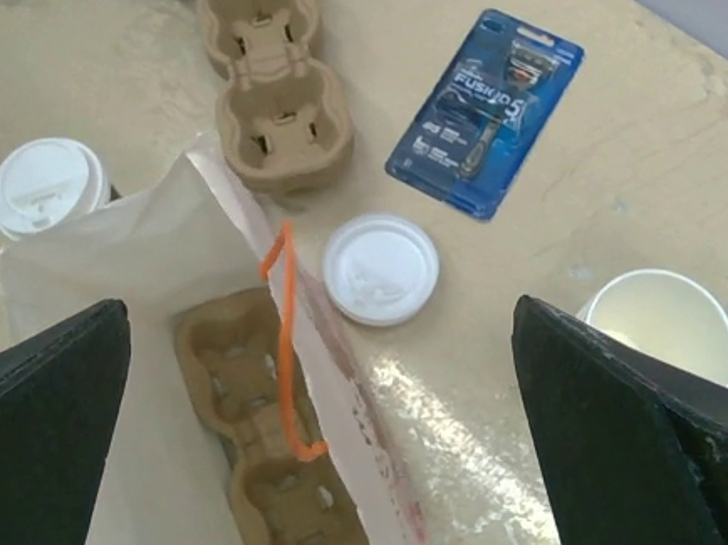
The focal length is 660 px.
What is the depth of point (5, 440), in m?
0.09
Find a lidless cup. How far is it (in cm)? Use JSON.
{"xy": [660, 324], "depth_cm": 40.7}
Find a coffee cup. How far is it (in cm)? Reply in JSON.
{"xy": [51, 186], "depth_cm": 47.6}
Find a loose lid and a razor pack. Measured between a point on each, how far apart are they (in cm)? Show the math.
Loose lid: pixel (379, 269), depth ≈ 53.8 cm
Razor pack: pixel (487, 108), depth ≈ 58.9 cm
Gap across the image ≈ 17.3 cm
Depth gap = 58.9 − 53.8 = 5.1 cm
Straight-line distance = √(gap across the image² + depth gap²) = √(17.3² + 5.1²) = 18.0 cm
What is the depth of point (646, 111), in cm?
58.0
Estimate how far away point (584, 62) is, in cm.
60.3
